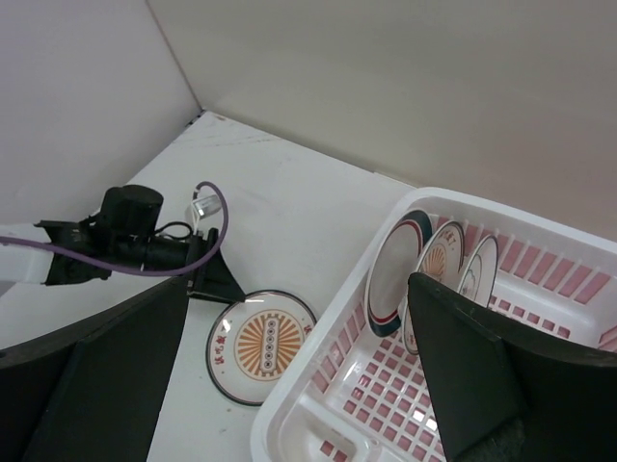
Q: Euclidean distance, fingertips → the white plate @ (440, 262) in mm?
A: 406
